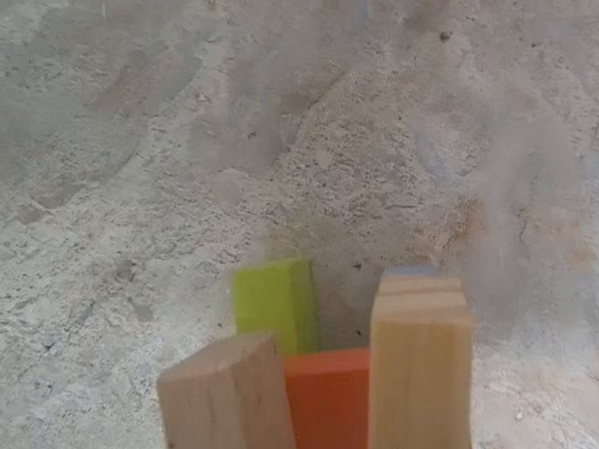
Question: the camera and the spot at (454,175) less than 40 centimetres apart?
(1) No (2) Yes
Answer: (2) Yes

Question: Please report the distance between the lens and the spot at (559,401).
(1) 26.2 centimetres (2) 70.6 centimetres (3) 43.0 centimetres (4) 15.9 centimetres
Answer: (4) 15.9 centimetres

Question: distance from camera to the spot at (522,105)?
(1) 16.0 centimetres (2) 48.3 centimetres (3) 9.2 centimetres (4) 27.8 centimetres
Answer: (1) 16.0 centimetres

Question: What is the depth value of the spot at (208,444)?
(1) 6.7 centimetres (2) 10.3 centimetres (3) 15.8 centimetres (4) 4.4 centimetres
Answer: (2) 10.3 centimetres

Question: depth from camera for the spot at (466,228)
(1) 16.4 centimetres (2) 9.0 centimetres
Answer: (1) 16.4 centimetres

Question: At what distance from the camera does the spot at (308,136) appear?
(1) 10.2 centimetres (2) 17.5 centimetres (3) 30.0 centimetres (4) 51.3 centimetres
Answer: (2) 17.5 centimetres

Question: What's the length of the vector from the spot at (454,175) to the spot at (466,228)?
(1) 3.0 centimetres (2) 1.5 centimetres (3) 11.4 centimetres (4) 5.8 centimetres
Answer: (2) 1.5 centimetres

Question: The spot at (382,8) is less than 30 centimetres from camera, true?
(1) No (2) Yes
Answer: (2) Yes

